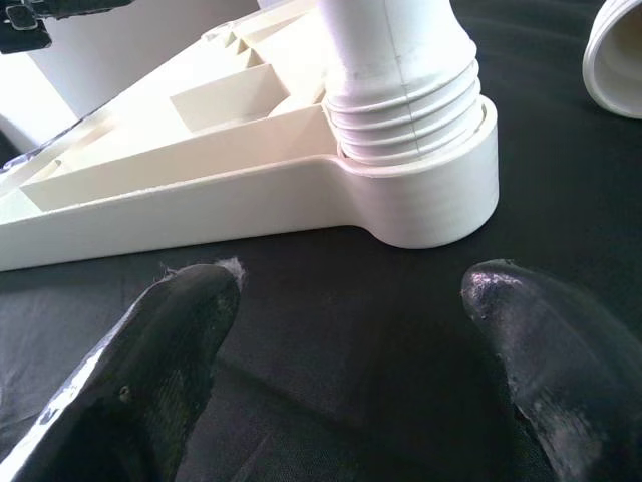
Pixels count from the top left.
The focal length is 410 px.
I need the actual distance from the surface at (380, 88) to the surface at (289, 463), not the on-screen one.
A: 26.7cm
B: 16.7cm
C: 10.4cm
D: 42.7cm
C
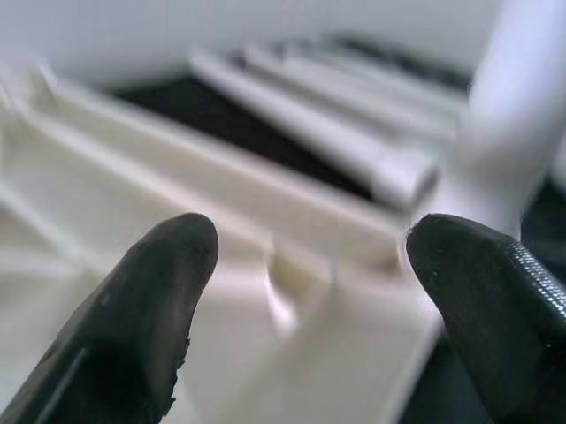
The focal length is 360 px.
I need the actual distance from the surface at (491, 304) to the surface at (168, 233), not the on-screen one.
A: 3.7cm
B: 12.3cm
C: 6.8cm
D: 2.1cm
C
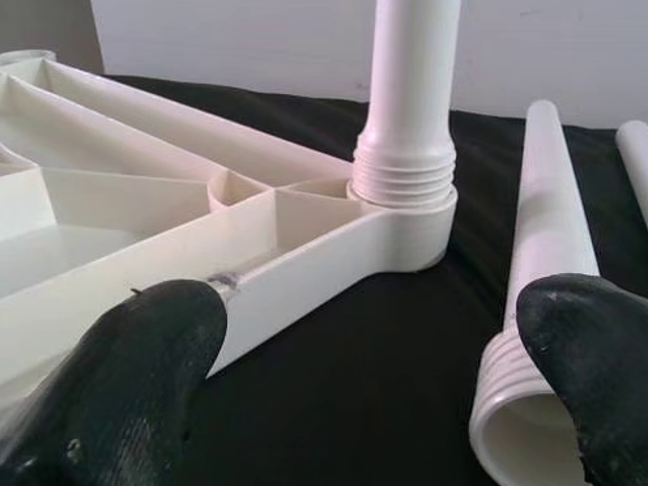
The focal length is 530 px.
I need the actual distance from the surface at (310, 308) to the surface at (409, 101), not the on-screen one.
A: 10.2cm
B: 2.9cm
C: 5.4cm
A
